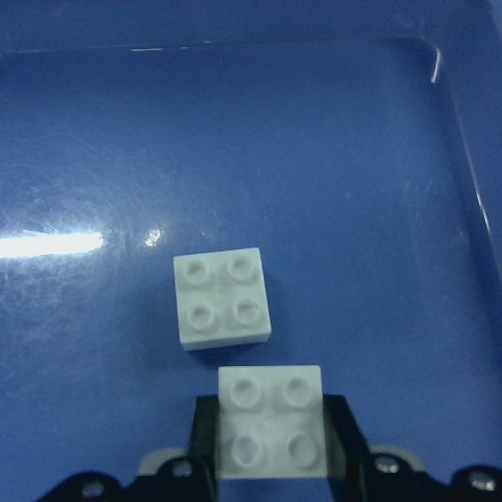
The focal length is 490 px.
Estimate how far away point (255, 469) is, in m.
0.141
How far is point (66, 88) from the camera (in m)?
0.226
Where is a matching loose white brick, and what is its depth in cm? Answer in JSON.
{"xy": [222, 298], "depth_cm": 17.2}
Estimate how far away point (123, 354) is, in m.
0.185
